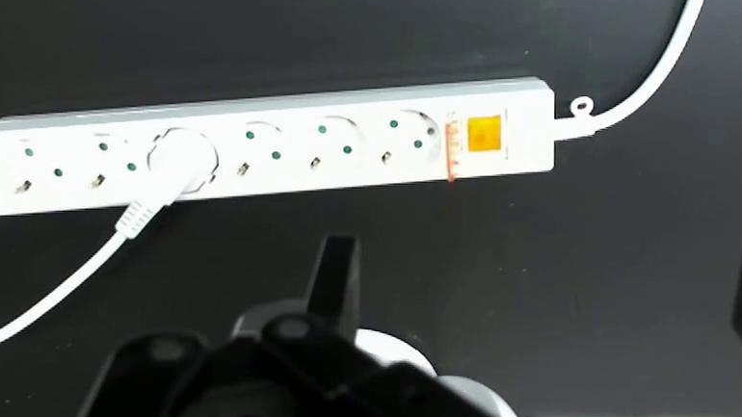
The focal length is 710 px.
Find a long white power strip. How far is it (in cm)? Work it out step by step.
Pixel: (468, 128)
Endpoints: (260, 98), (268, 193)
Size in pixels = sqrt((268 - 260)**2 + (193 - 98)**2) = 95 px
Actual size ~ 5.4 cm
Depth = focal length * actual size / size in pixels = 710 * 5.4 / 95 = 40.4 cm
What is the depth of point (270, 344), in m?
0.112
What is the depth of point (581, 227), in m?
0.473
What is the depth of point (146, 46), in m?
0.410
